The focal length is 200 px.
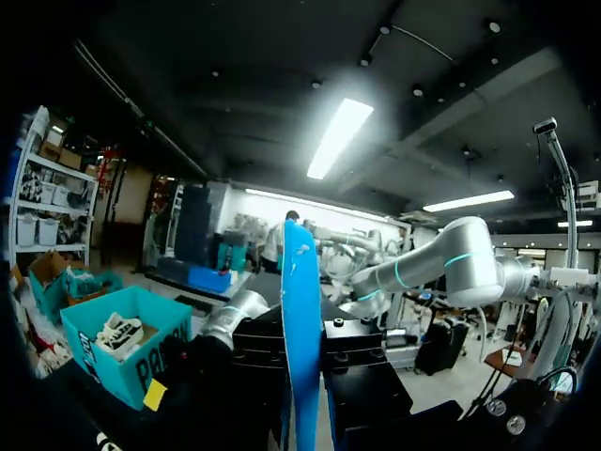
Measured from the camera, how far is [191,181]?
382.6cm

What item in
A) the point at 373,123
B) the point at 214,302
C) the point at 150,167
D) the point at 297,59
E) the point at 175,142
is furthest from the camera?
the point at 150,167

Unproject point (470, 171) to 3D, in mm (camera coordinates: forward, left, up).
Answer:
(2325, -2705, 971)

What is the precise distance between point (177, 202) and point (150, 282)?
284.1 cm

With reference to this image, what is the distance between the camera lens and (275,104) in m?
2.173

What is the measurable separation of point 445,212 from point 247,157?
4596 millimetres

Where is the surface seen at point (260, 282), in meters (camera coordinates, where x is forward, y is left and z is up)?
(1.963, 0.464, -0.534)

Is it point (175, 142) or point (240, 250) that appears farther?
point (175, 142)

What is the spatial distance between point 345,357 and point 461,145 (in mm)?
3116

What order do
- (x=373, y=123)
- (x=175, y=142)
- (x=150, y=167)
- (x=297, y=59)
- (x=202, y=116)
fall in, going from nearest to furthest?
1. (x=297, y=59)
2. (x=373, y=123)
3. (x=202, y=116)
4. (x=175, y=142)
5. (x=150, y=167)

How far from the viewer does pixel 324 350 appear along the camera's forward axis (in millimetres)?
72

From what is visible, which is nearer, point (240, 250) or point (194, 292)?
point (194, 292)

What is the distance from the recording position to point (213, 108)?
231.5 cm

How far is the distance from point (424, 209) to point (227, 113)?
168.70 inches

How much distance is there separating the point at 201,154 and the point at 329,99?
261.4 cm

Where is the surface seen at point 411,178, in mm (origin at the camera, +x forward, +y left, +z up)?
(3152, -1924, 950)

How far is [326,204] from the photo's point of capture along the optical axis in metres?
4.324

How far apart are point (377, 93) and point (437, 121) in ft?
2.290

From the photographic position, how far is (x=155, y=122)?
215.9 cm

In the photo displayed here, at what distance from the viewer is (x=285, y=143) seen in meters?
3.049

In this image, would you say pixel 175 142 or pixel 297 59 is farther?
pixel 175 142

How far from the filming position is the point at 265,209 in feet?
13.968

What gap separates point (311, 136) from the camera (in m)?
2.737
